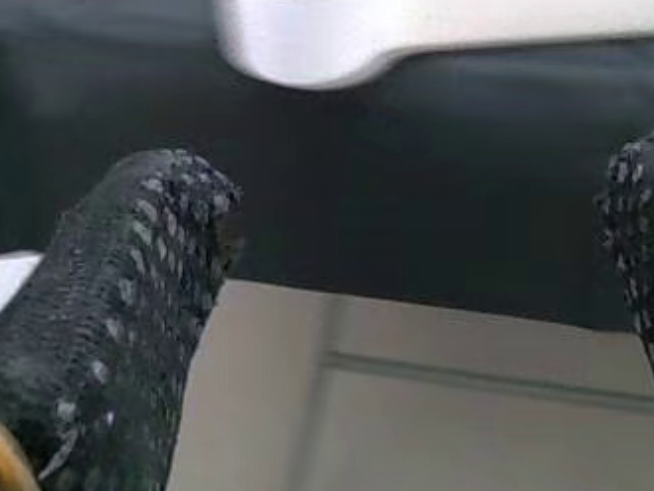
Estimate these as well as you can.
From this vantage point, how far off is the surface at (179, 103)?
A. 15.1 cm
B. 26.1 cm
B
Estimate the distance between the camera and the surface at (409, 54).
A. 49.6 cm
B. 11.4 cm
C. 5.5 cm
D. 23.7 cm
D
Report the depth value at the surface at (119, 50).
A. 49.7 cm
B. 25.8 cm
B
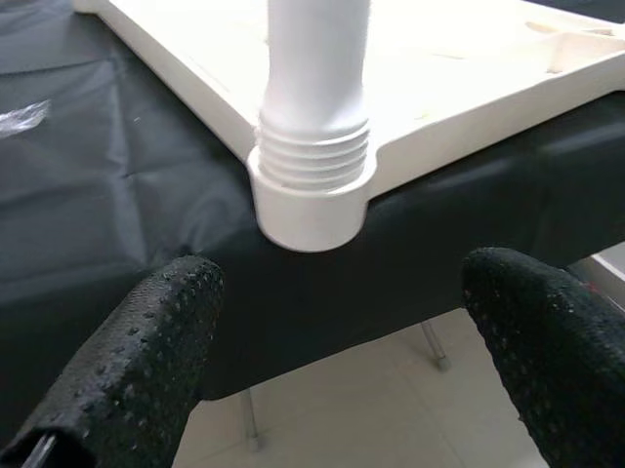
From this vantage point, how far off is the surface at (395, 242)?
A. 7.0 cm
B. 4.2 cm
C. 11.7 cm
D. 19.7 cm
D
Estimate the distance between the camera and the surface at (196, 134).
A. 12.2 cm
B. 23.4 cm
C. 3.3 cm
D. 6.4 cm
B
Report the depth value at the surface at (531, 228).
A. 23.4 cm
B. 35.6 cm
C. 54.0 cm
A
